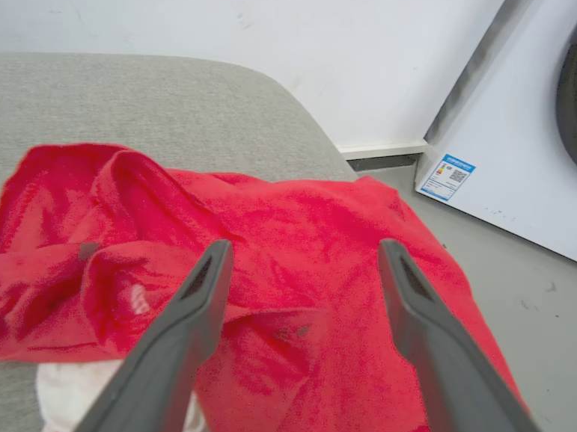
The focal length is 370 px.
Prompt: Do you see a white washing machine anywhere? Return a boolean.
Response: true

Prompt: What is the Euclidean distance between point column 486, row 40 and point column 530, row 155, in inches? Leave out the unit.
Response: 9.2

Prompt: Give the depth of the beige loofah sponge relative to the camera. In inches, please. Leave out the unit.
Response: beige loofah sponge not found

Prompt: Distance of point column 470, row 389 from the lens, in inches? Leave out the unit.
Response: 2.5

